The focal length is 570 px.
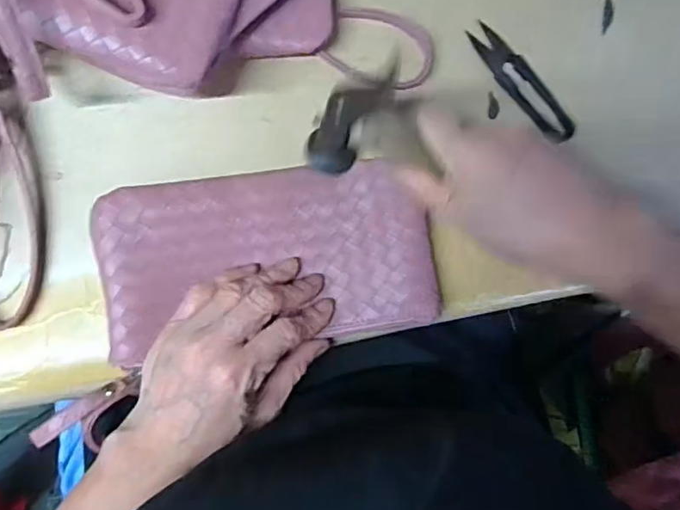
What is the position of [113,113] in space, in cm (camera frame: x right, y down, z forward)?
(-14.7, -9.2, 37.4)

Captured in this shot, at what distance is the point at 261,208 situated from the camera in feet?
1.190

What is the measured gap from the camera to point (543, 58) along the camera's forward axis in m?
0.392

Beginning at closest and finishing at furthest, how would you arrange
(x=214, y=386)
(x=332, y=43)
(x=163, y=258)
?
(x=214, y=386) < (x=163, y=258) < (x=332, y=43)

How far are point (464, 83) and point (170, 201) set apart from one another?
211mm

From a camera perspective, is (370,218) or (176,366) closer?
(176,366)

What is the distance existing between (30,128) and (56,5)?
0.094 meters

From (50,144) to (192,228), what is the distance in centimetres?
10.8

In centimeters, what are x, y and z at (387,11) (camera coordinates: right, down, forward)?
(3.2, -16.4, 38.8)

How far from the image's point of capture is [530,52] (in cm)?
39.2

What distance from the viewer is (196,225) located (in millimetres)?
353

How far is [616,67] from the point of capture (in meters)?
0.397

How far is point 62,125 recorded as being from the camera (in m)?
0.367

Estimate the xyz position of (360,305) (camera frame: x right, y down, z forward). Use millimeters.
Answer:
(13, 33, 364)

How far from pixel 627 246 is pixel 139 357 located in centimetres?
29.1

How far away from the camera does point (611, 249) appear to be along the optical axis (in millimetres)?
302

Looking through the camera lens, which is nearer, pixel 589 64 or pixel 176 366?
pixel 176 366

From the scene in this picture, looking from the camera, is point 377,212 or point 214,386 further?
point 377,212

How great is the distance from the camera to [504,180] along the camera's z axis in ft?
1.024

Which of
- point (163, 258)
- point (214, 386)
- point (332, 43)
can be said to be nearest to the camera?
point (214, 386)

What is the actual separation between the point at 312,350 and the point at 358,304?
4.2cm

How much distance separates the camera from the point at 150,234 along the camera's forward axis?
34.8 centimetres

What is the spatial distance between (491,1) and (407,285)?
0.676 ft
